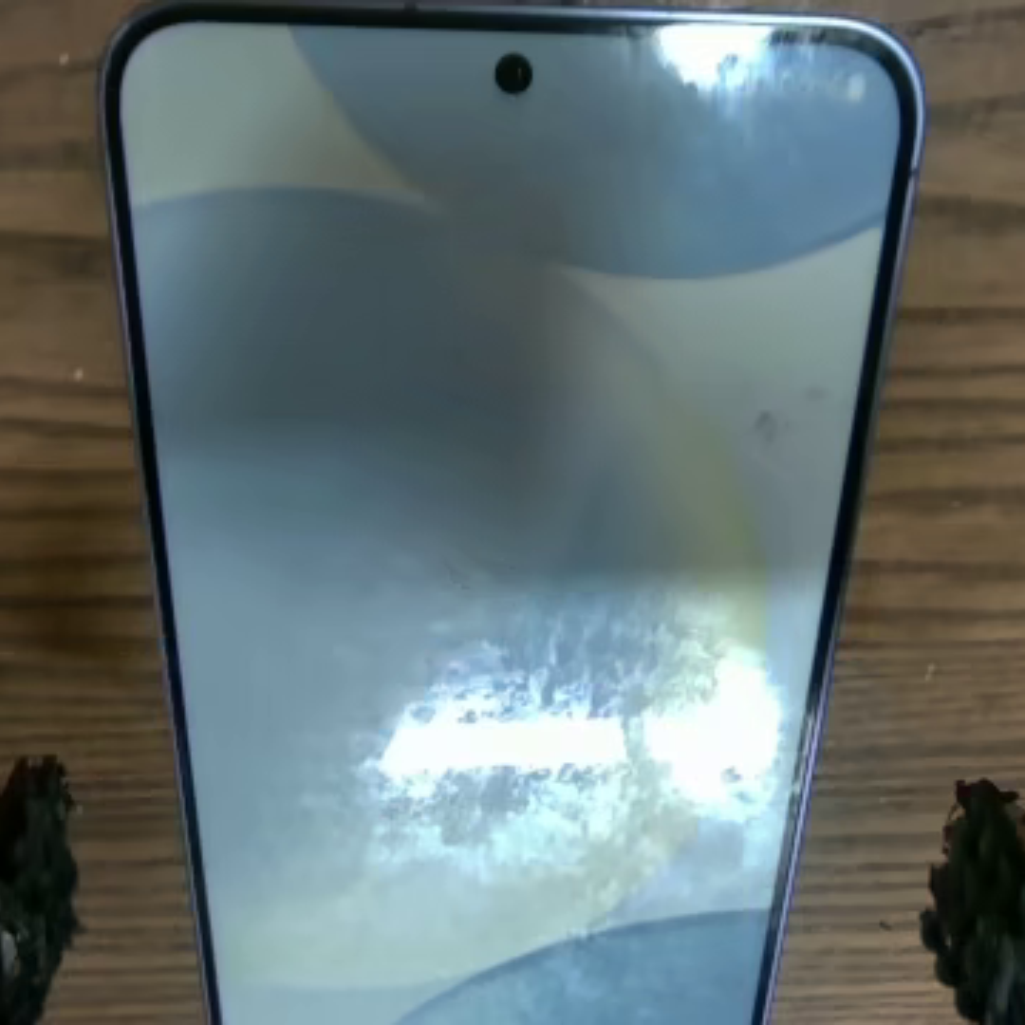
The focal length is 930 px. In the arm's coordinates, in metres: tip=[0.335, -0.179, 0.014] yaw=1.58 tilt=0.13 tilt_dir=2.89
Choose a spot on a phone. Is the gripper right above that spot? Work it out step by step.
Phone: at (511, 232)
Going straight down, the gripper lands at: (505, 753)
Gap right in the image: about 0.000 m
Gap up in the image: about 0.059 m
Image right, in the arm's axes = (cos(yaw), sin(yaw)) = (cos(1.58), sin(1.58)) = (-0.009, 1.000)
Image up, in the arm's axes = (-sin(yaw), cos(yaw)) = (-1.000, -0.009)
Move = gap right * image right + gap up * image up = 0.000 * (-0.009, 1.000) + 0.059 * (-1.000, -0.009) = (-0.059, -0.001) m
New position = tip + move = (0.335, -0.179) + (-0.059, -0.001) = (0.276, -0.180) m
Distance to move = sqrt((-0.059)^2 + (-0.001)^2) = 0.059 m
Lined up (within 0.02 m)? 0.059 >= 0.02, so no
